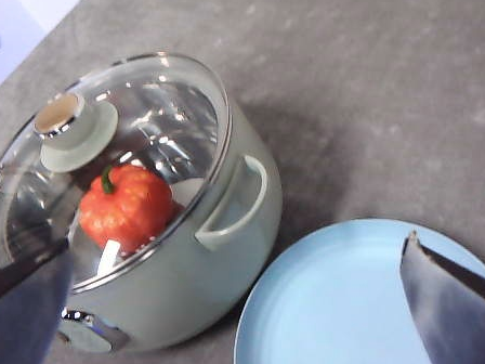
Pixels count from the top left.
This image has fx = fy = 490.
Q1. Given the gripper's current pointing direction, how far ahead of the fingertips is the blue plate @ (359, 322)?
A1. 18.4 centimeters.

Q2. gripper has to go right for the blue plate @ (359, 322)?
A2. Yes.

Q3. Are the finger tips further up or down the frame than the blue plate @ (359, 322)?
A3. Up.

